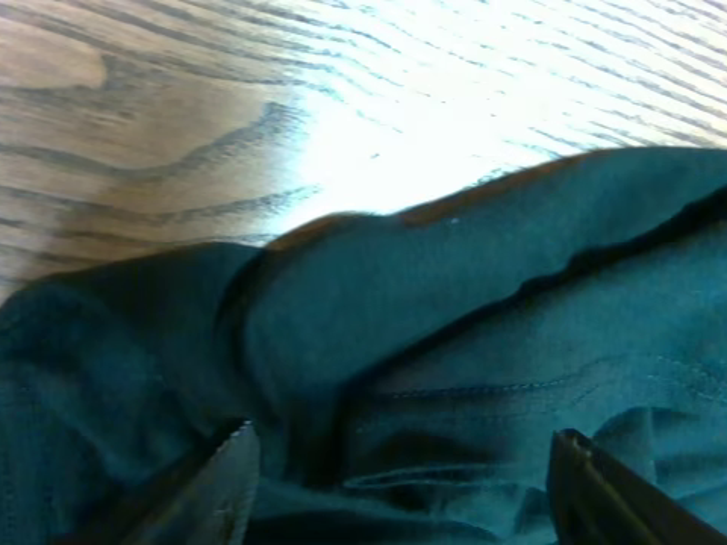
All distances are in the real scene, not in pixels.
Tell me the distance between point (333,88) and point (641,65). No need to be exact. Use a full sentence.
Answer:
Point (641,65) lies at a distance from point (333,88) of about 9 cm.
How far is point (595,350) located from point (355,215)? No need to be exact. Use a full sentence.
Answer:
The distance separating point (595,350) and point (355,215) is roughly 7 cm.
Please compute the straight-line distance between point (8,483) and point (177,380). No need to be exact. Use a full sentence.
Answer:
A string stretched from point (8,483) to point (177,380) would measure 5 cm.
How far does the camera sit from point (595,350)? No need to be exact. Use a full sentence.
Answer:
The estimated depth of point (595,350) from the camera is 12 cm.
